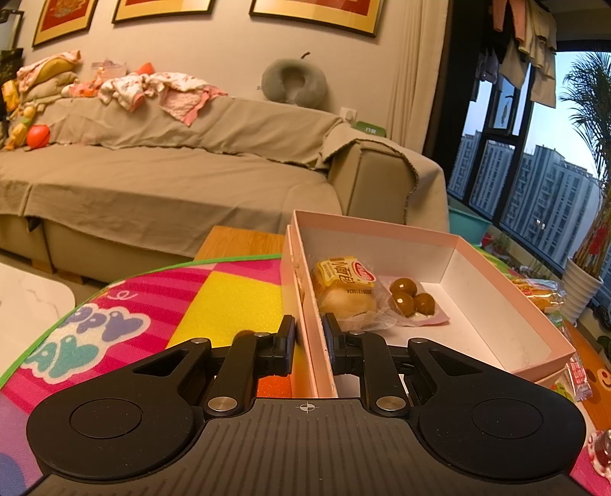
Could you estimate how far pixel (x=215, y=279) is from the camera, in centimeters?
25.3

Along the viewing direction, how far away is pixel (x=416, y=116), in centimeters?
99.2

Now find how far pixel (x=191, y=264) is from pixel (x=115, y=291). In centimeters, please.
8.5

